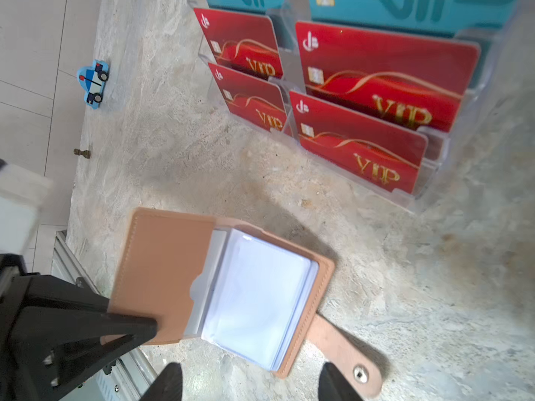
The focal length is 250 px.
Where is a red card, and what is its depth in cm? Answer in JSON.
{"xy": [397, 76], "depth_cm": 11.5}
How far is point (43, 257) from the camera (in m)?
0.648
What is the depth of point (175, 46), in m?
0.334
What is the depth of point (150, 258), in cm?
16.5
